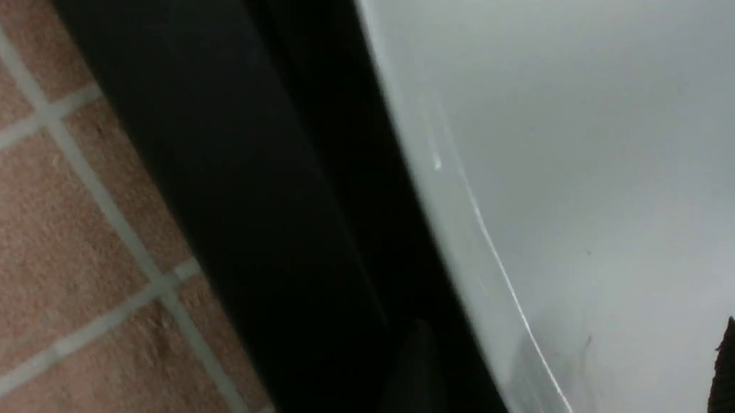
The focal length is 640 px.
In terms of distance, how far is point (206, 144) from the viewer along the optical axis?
0.297 feet

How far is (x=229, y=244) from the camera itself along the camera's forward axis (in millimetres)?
95

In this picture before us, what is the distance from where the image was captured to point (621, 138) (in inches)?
6.52

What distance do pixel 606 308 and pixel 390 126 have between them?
0.09 meters

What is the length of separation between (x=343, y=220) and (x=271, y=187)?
1.4 cm

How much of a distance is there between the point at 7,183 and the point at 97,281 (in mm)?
23

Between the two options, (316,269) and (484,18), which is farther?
(484,18)

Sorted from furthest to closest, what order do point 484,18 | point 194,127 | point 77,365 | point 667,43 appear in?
point 667,43, point 484,18, point 77,365, point 194,127

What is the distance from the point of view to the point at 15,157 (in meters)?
0.10

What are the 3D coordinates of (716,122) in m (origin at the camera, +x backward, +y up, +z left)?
(-0.181, 0.023, -0.095)

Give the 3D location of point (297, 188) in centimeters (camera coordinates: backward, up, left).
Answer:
(-9.9, 0.3, 1.1)

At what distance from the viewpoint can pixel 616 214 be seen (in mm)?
171

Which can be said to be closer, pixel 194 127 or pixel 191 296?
pixel 194 127

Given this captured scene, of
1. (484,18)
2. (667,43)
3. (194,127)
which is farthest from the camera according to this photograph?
(667,43)

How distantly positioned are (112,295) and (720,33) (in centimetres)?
16.3

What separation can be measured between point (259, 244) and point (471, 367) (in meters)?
0.06

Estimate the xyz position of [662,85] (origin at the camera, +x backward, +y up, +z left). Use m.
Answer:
(-0.168, 0.031, -0.075)

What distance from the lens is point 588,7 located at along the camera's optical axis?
15.1 centimetres

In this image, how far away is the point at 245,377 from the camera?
13.0 cm

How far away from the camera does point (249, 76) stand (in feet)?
0.30

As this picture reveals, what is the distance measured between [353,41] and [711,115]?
115mm

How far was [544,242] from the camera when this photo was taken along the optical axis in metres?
0.16
